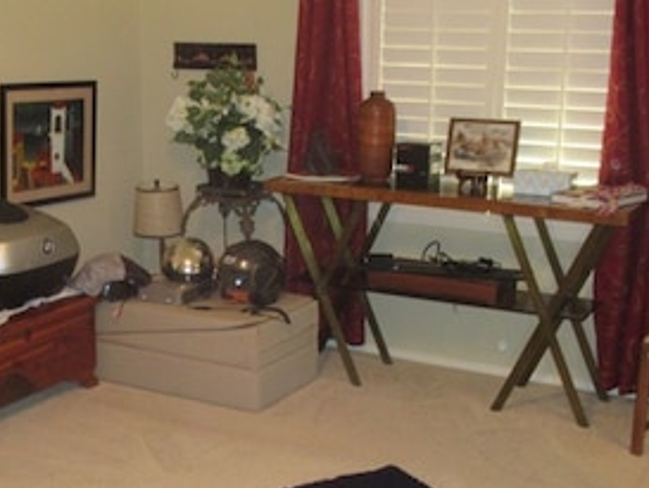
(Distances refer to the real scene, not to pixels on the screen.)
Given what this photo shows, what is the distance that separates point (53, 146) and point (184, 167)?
0.73 metres

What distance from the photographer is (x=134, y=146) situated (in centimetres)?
531

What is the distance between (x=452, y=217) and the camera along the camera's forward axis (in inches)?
189

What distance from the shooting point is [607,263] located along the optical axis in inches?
172

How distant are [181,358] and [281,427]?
0.54 meters

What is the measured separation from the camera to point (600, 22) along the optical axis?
4.39 meters

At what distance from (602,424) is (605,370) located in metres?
0.30

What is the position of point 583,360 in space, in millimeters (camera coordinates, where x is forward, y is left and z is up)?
(4620, -1093, -498)

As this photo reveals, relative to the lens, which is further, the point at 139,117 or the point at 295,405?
the point at 139,117

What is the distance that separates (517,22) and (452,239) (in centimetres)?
97

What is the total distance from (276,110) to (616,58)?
142cm

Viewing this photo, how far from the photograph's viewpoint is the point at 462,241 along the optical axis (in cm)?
480

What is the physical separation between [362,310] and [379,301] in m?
0.16

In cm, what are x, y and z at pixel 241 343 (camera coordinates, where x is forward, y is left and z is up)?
(423, 33, -40)

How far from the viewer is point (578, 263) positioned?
416 cm

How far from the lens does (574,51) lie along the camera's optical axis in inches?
175

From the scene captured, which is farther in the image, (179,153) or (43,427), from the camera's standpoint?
(179,153)

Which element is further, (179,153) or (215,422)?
(179,153)

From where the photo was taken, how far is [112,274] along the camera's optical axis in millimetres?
4494

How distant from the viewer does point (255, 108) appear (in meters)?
4.64

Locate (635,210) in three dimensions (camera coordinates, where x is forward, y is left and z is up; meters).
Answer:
(4.21, -1.19, 0.12)
